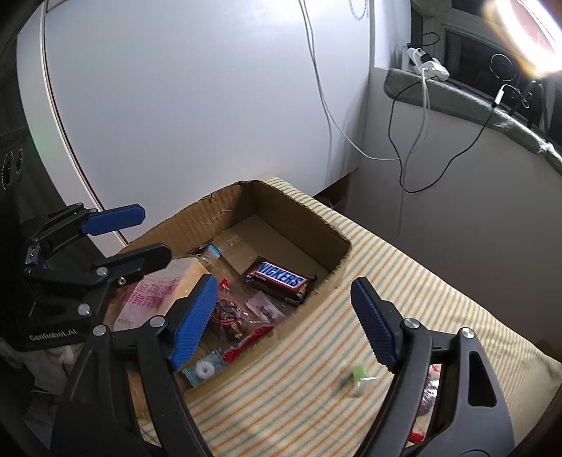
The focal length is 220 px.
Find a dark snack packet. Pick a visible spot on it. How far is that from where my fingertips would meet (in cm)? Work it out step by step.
Where the fingertips would meet: pixel (284, 282), depth ≈ 12.9 cm
Dark snack packet: pixel (283, 284), depth ≈ 20.2 cm
Forward = object depth − fingertip depth = 20.2 − 12.9 = 7.3 cm
Right of the fingertips ≈ 0.0 cm
Down from the fingertips ≈ 2.4 cm
Distance = √(forward² + right² + down²) = √(7.3² + 0.0² + 2.4²) = 7.7 cm
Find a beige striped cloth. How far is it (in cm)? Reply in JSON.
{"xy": [287, 403], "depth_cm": 14.2}
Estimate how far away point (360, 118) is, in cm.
50.3
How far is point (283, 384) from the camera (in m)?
0.156
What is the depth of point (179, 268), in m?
0.190
